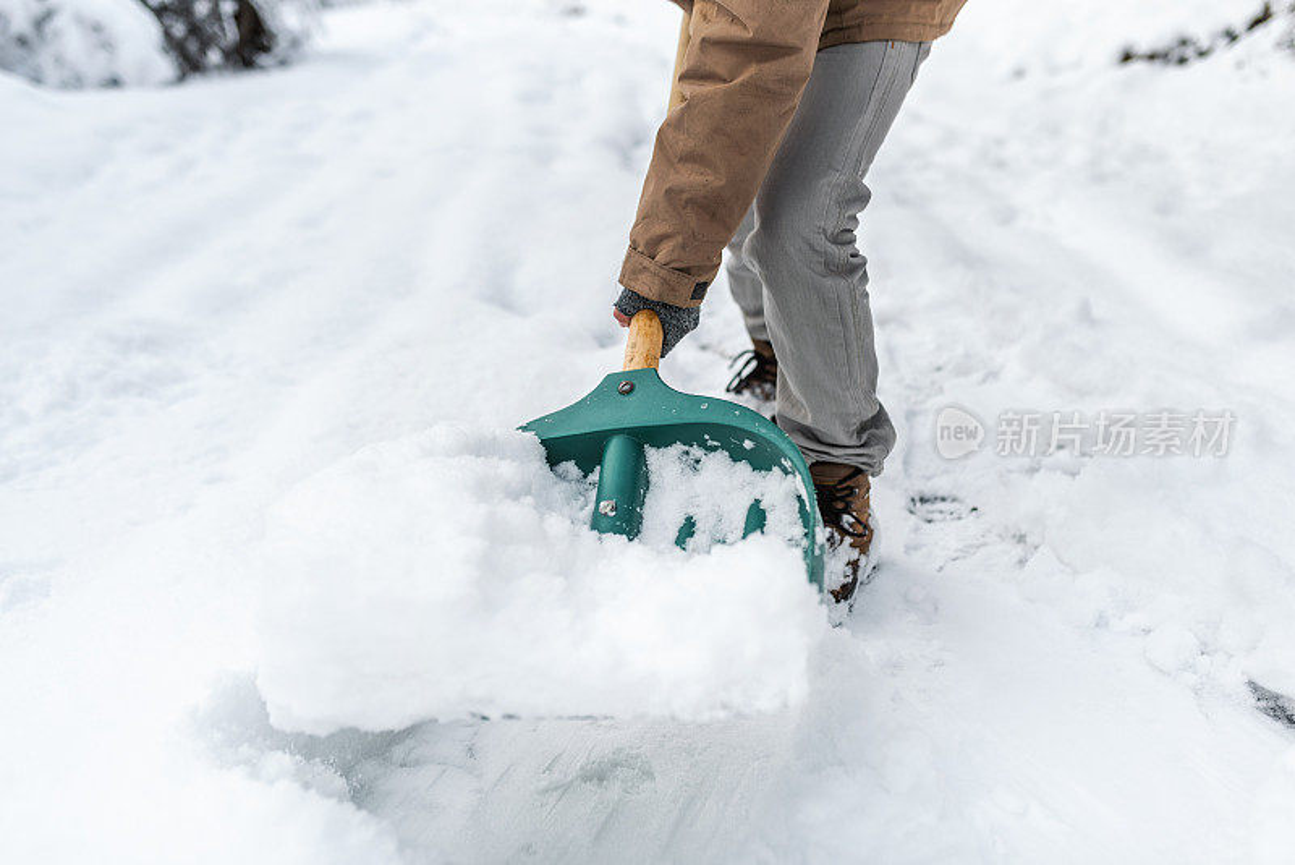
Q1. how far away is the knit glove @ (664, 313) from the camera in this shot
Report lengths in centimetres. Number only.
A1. 124.5

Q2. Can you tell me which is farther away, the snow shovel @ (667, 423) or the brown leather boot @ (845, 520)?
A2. brown leather boot

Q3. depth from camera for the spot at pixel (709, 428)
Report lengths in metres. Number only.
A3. 1.188

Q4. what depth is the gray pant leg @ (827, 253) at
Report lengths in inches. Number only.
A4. 51.7

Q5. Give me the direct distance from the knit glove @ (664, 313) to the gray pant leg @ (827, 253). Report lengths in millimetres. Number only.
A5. 256

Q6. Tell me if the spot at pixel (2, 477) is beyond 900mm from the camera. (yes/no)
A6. yes

